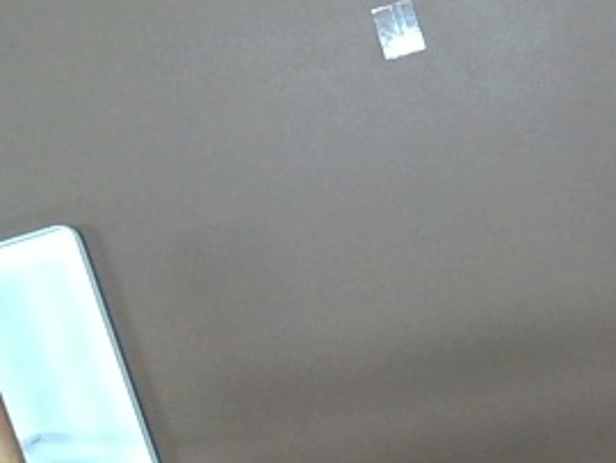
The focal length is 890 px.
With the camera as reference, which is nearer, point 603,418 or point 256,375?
point 603,418

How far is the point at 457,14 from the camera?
1.672ft

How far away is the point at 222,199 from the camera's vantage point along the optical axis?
1.778ft

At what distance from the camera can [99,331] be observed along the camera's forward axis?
0.55 metres

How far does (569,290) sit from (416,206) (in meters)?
0.10

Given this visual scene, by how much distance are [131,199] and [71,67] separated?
3.31 inches

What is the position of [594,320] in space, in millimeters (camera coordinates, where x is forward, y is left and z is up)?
(508, -170, -53)

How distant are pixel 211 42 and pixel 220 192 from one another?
88 mm

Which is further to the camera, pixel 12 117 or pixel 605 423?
pixel 12 117

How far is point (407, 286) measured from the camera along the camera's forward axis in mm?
526

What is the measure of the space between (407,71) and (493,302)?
145mm

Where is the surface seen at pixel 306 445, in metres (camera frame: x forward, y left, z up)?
(0.544, 0.000, -0.131)

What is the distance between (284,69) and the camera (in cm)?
53.0

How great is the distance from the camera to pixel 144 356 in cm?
55.7

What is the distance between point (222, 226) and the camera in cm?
54.3

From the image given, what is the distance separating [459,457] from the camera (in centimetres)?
52.8

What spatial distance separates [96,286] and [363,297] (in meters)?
0.16

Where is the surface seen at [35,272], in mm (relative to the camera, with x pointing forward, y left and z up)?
(558, 159, -25)

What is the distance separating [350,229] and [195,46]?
0.14 metres

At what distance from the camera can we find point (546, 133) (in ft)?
1.66
